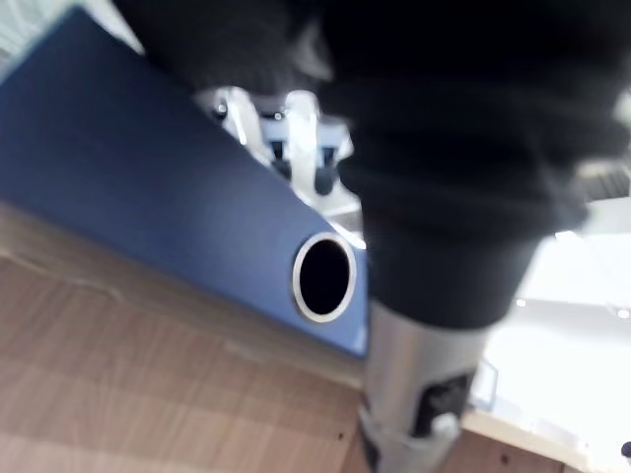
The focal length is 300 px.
From the viewpoint of this photo, point (91, 47) is 64 mm away.
The range from the camera to point (312, 327) is 103 mm.
Between point (81, 113) and point (253, 291), the one more in the foreground is point (81, 113).
